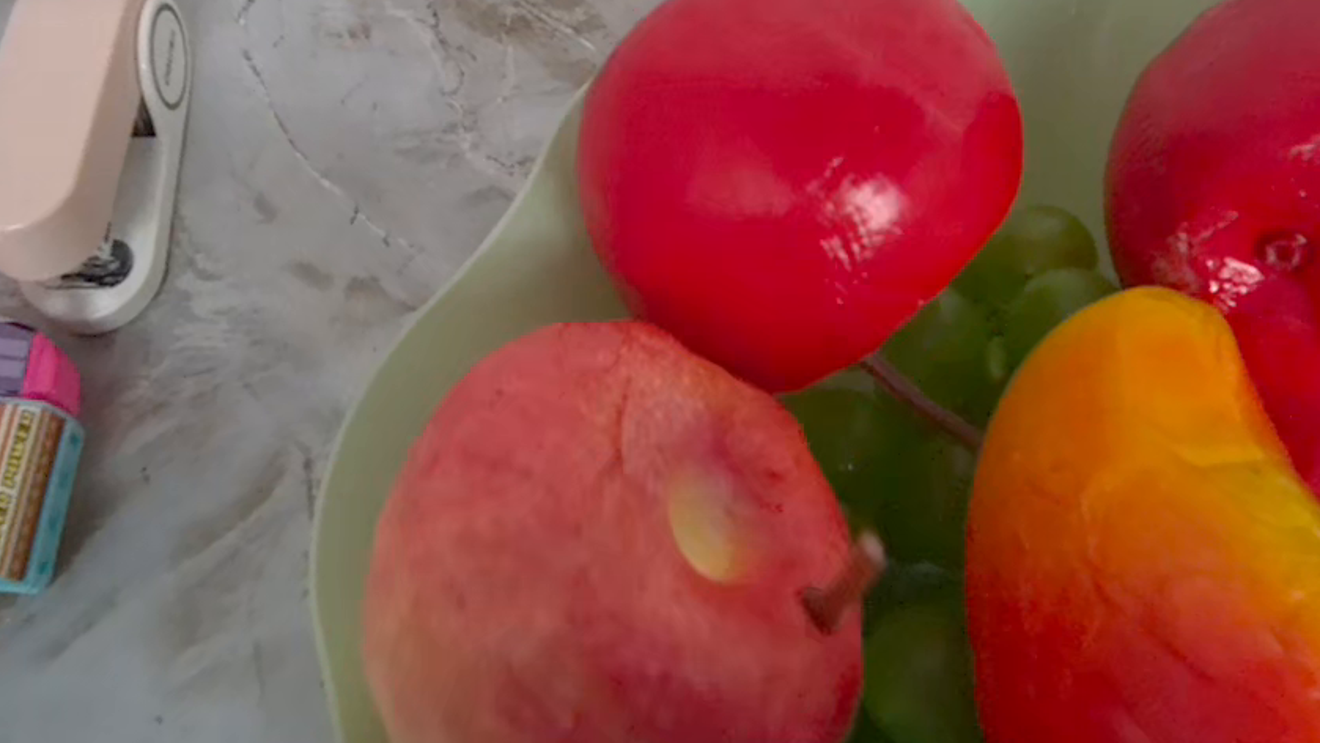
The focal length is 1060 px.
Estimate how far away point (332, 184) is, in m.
0.231
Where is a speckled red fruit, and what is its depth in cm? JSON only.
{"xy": [804, 114], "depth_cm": 12.5}
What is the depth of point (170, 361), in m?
0.216
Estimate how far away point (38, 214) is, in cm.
18.3
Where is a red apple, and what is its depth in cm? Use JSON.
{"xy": [615, 691], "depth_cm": 11.1}
